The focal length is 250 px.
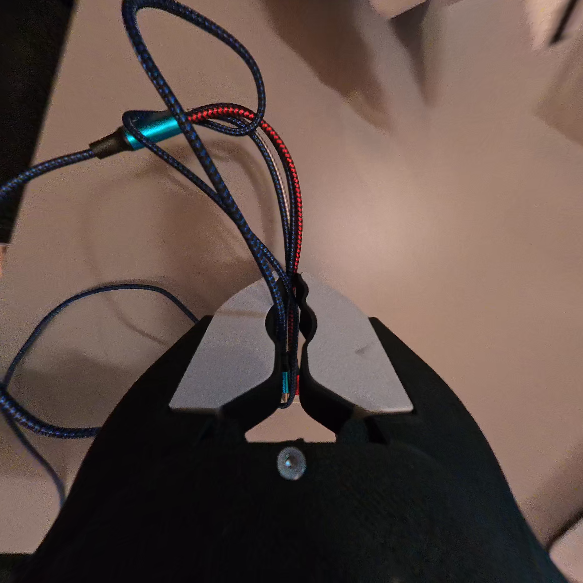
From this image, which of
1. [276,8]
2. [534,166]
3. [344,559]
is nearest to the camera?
[344,559]

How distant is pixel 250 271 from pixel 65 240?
0.14 metres

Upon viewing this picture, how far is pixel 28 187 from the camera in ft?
0.57

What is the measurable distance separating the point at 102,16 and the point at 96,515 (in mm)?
247

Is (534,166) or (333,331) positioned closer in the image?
(333,331)

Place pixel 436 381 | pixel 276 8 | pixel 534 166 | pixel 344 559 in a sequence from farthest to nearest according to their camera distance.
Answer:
1. pixel 534 166
2. pixel 276 8
3. pixel 436 381
4. pixel 344 559

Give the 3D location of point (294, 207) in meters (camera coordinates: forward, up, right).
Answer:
(0.125, 0.043, 0.002)

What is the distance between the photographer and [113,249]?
18.5 cm

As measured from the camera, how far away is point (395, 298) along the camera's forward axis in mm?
196

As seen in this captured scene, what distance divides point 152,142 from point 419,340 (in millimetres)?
221

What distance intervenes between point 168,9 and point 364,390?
0.14 metres

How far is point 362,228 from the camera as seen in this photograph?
18.3 centimetres

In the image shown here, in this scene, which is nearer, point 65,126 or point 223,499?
point 223,499

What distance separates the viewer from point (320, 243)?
18.5 centimetres

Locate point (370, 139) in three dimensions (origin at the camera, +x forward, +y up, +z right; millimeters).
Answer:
(168, 104, 54)

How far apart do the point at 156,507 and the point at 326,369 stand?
4.8cm

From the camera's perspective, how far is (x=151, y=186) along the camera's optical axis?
0.17m

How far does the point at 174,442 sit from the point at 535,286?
10.25 inches

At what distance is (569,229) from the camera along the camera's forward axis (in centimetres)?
18.3

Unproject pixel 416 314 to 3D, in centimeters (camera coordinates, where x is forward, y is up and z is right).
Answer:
(19.9, -1.8, 10.1)

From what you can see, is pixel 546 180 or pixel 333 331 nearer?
pixel 333 331

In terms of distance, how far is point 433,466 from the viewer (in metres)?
0.05

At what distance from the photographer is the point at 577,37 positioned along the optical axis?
0.15 meters
